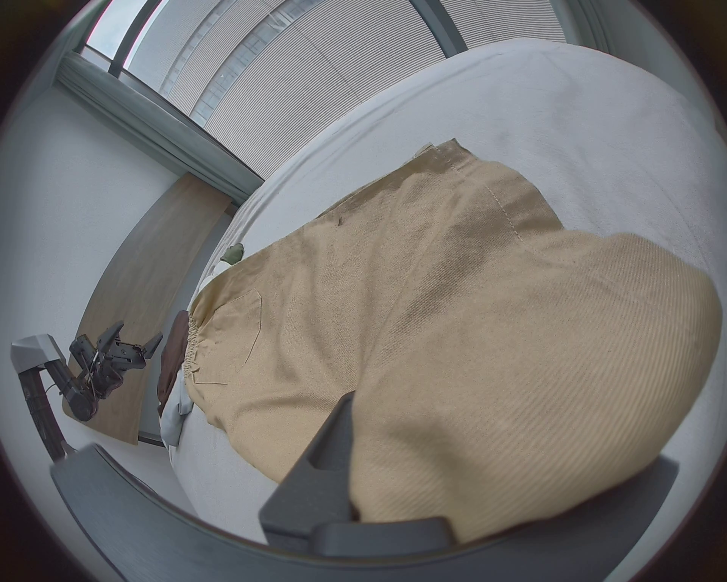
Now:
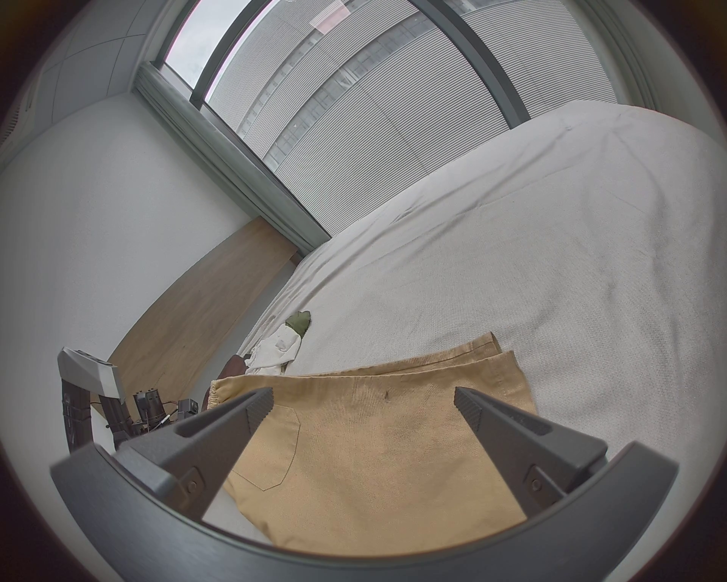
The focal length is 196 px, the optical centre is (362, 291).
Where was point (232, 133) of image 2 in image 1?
[154, 94]
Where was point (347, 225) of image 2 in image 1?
[280, 164]
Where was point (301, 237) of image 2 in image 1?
[234, 186]
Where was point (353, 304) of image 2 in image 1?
[279, 218]
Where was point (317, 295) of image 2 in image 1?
[253, 225]
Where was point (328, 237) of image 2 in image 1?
[262, 180]
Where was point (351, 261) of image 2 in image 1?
[281, 189]
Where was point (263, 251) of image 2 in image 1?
[196, 207]
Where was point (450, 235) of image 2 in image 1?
[366, 137]
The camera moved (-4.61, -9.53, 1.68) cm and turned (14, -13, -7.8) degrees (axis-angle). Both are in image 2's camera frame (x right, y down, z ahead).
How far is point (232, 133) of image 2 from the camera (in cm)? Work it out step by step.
In image 1: (154, 94)
Lens distortion: too large to triangulate
Depth ≈ 100.7 cm
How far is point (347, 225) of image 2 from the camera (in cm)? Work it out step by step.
In image 1: (280, 164)
Lens distortion: too large to triangulate
Depth ≈ 131.3 cm
